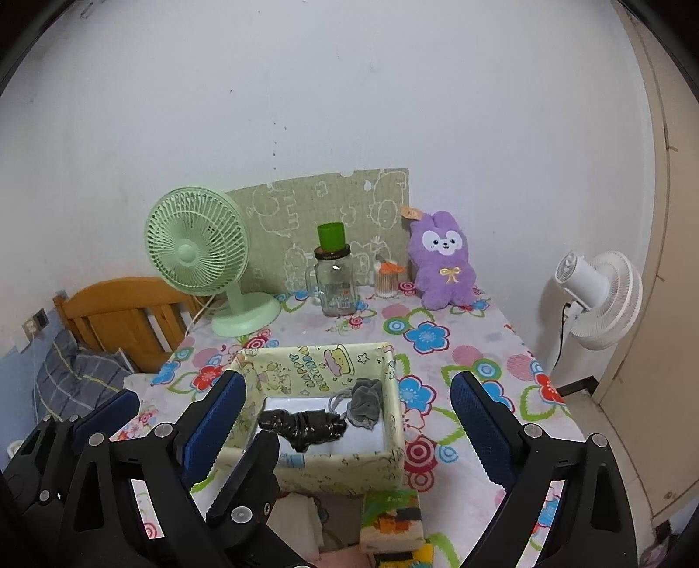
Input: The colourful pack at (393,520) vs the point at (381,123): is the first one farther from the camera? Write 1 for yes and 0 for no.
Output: 0
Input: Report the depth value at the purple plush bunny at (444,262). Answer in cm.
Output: 51.8 centimeters.
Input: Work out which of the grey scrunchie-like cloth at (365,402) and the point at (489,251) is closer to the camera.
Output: The grey scrunchie-like cloth at (365,402).
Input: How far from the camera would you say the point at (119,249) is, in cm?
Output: 61.4 centimeters.
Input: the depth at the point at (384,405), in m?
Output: 0.276 meters.
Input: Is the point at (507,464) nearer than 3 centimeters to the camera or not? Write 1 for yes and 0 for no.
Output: 0
